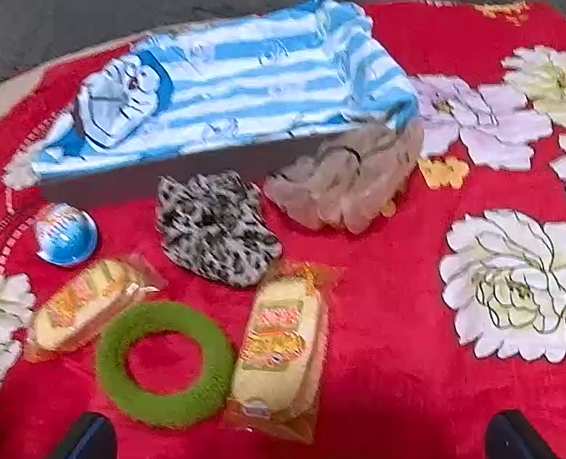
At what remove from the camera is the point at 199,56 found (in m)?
0.501

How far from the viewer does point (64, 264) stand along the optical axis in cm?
31.8

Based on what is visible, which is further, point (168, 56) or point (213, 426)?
point (168, 56)

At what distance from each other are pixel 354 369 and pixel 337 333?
0.024 meters

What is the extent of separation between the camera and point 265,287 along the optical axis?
0.799 ft

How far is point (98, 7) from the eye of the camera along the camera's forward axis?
0.695 m

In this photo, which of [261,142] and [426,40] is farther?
[426,40]

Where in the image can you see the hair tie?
(165, 363)

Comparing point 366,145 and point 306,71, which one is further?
point 306,71

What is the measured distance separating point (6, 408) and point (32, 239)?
16.5cm

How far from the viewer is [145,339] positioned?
0.249 m

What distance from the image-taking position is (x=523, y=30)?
0.449 meters

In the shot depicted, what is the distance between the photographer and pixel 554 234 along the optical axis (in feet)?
0.793

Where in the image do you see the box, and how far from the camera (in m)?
(189, 167), 0.344 m

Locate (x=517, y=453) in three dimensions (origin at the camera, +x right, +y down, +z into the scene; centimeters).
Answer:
(5.4, 5.0, 8.2)

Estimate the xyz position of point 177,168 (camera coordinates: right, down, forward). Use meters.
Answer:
(-0.084, -0.050, 0.345)

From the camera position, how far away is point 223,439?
0.654 feet

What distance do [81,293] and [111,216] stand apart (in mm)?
107
